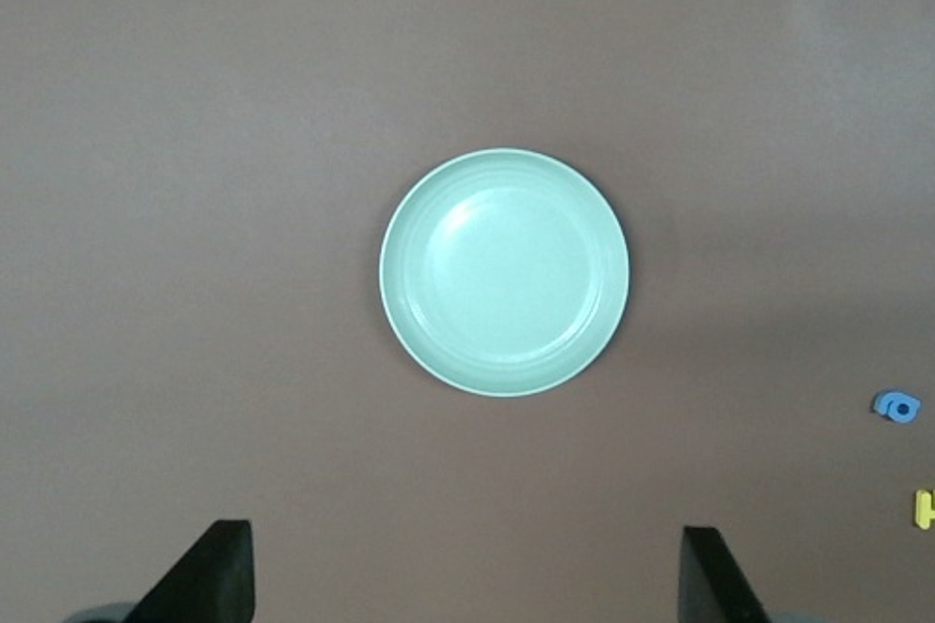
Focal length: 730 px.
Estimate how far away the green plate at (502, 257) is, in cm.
58.5
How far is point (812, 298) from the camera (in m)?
0.608
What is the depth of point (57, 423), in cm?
62.1
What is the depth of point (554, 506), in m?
0.633
